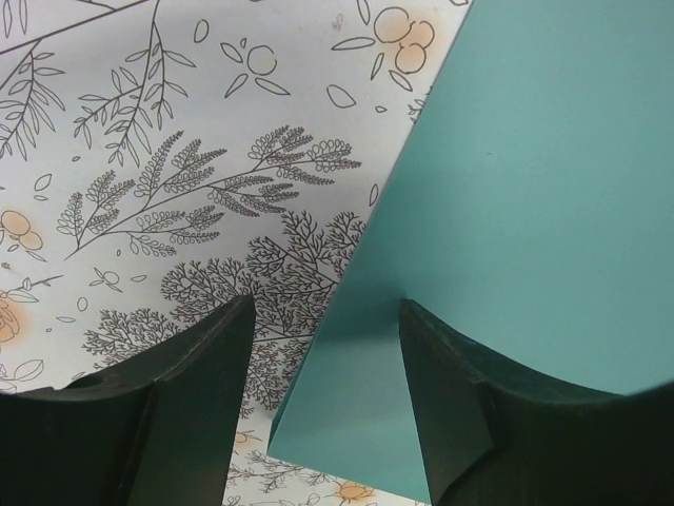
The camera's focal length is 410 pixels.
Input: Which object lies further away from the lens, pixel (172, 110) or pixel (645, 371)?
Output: Pixel (645, 371)
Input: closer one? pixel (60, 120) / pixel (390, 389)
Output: Pixel (60, 120)
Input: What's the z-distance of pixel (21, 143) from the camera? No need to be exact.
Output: About 0.13 m
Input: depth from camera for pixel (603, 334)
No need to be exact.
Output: About 0.15 m
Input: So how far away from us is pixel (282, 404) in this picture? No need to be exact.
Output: About 0.18 m
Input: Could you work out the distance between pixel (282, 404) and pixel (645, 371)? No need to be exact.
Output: About 0.15 m
